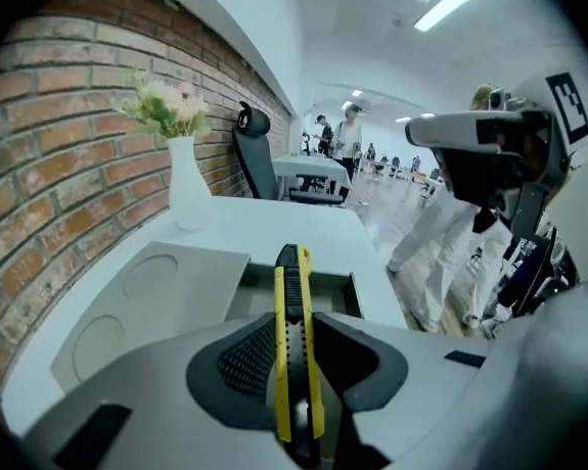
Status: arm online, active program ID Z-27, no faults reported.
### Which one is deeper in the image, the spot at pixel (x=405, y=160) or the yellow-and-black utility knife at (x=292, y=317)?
the spot at pixel (x=405, y=160)

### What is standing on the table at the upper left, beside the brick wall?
It is a white vase with flowers in it.

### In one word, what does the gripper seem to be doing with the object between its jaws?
Holding

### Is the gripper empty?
No, the gripper is holding a yellow and black tool.

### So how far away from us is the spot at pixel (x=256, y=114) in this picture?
~64.9 centimeters

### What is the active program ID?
Z-27

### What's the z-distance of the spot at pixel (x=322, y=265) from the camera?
~26.4 centimeters

